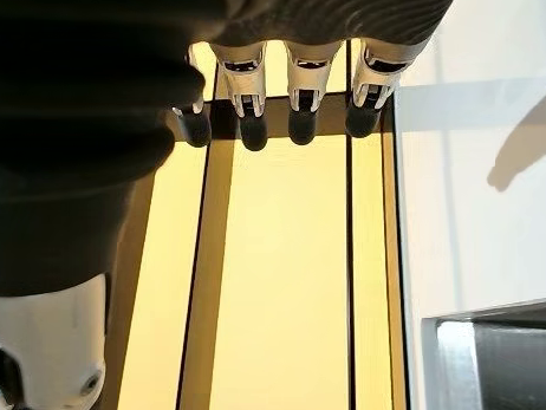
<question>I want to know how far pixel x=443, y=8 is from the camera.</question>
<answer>It's about 8.4 centimeters away.</answer>
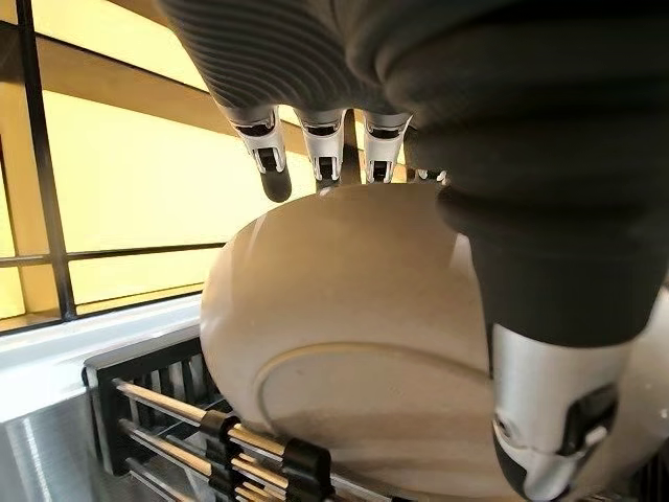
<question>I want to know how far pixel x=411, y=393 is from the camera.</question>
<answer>It's about 12.4 centimeters away.</answer>
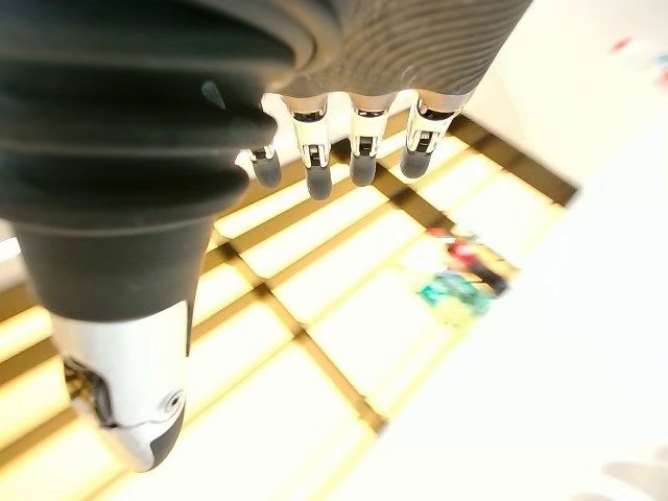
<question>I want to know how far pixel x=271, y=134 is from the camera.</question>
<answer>It's about 6.4 centimeters away.</answer>
